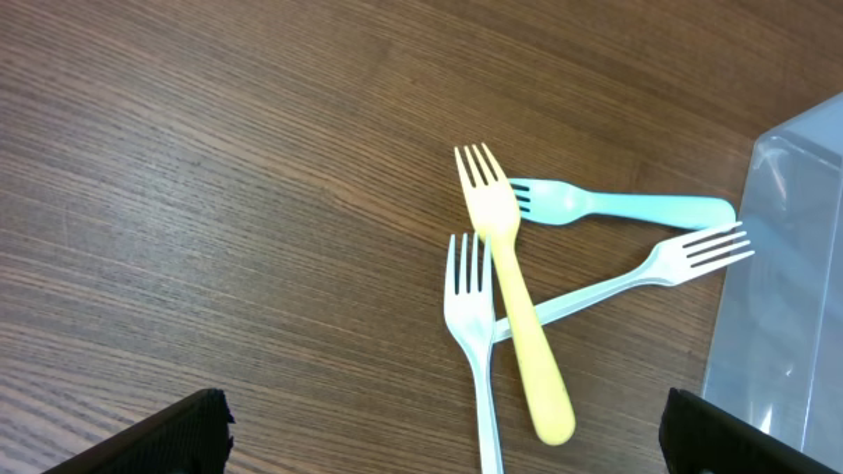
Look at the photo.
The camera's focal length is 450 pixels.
The forward offset of the white fork at (x=674, y=264) from the gripper's fingertips along the gripper's axis is 16 cm.
In its own frame, the gripper should go toward the yellow utensil handle at (x=553, y=418) by 5 cm right and 10 cm down.
The distance from the fingertips to the yellow fork at (x=491, y=202) is 15 cm.
